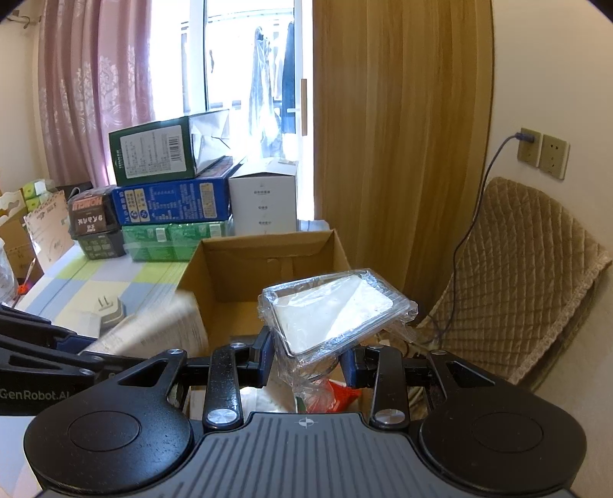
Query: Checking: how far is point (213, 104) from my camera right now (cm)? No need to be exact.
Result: 154 cm
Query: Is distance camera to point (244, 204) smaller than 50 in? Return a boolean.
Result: true
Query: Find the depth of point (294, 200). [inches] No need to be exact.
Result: 21 in
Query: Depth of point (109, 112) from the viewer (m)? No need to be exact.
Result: 1.19 m
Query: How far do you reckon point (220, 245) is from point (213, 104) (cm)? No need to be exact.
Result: 156 cm
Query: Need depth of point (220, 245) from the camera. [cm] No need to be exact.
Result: 42 cm
